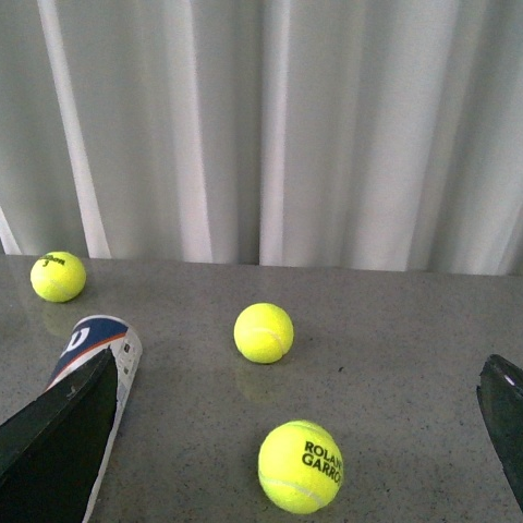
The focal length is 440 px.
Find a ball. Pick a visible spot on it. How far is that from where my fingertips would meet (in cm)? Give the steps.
Where the fingertips would meet: at (289, 364), depth ≈ 10.0 cm
Ball: at (300, 460), depth ≈ 32.2 cm
Forward = object depth - fingertip depth = 32.2 - 10.0 = 22.2 cm
Right of the fingertips ≈ 2.5 cm
Down from the fingertips ≈ 12.2 cm
Distance = sqrt(forward^2 + right^2 + down^2) = sqrt(22.2^2 + 2.5^2 + 12.2^2) = 25.5 cm
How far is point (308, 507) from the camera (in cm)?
32.2
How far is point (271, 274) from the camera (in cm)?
68.5
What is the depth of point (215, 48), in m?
0.532
